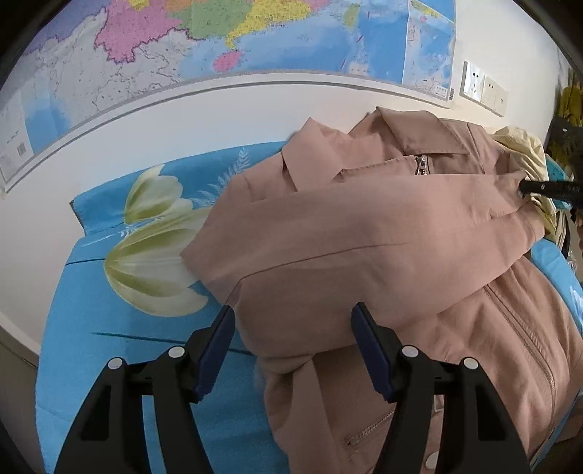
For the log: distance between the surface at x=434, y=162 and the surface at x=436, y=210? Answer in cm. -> Around 13.0 centimeters.
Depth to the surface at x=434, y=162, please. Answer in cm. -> Around 24.2 centimeters.
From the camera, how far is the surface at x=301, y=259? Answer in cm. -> Around 14.6 centimeters.
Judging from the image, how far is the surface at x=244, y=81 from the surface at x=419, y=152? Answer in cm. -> Around 25.4 centimeters.
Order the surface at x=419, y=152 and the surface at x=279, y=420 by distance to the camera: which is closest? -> The surface at x=279, y=420.
